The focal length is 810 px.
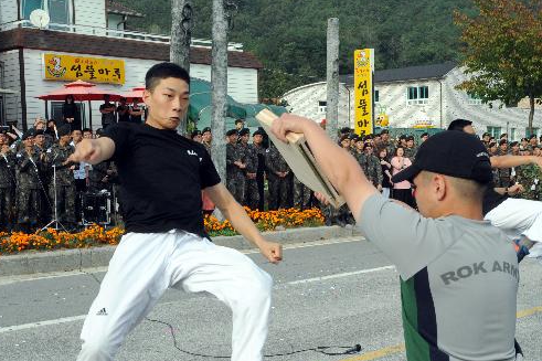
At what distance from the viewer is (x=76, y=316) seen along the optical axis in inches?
341

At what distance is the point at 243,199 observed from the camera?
17126 mm

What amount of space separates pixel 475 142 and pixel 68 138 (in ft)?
45.7

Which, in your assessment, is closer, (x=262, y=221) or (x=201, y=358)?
(x=201, y=358)

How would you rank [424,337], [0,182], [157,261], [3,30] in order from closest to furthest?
[424,337]
[157,261]
[0,182]
[3,30]

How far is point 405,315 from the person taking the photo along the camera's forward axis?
254 centimetres

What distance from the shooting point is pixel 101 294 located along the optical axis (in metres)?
4.08

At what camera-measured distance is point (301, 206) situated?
701 inches

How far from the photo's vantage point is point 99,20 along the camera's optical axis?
34560mm

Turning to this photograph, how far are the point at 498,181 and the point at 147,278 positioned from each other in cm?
1632

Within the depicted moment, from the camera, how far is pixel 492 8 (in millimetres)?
30262

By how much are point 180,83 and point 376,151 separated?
14.6m

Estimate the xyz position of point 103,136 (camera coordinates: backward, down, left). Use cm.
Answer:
(-408, -22, 83)

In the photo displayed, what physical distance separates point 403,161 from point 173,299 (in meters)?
9.64

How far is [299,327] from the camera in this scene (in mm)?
7918

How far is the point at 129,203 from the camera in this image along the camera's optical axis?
4.25 meters

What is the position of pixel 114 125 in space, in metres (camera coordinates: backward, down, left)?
(-4.20, -0.28, 0.80)

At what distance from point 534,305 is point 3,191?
936 cm

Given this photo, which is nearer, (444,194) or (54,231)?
(444,194)

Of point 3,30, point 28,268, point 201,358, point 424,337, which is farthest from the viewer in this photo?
point 3,30

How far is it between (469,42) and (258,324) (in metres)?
28.5

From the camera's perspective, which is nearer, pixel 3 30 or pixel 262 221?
pixel 262 221

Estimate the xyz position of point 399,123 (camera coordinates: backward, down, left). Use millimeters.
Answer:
(-66017, -4675, -10457)
